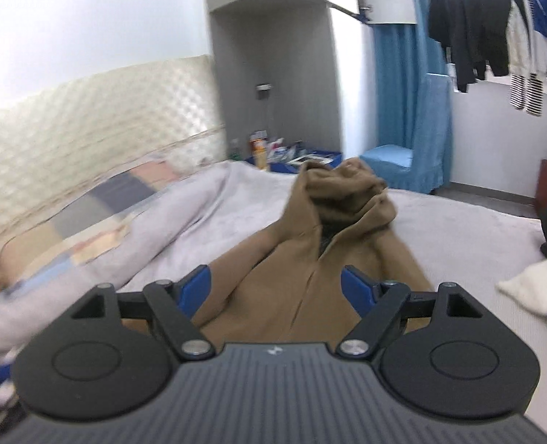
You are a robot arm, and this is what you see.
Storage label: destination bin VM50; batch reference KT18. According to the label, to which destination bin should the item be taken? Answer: The item should be taken to destination bin VM50.
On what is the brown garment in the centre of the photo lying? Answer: The brown garment is lying on a bed covered with a light grey sheet.
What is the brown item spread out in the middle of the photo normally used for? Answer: Being worn as clothing
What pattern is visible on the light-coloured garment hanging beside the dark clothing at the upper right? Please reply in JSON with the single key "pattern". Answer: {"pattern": "striped"}
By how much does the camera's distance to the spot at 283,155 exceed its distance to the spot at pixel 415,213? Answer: The additional distance from the camera to the spot at 283,155, beyond the spot at pixel 415,213, is 84.6cm.
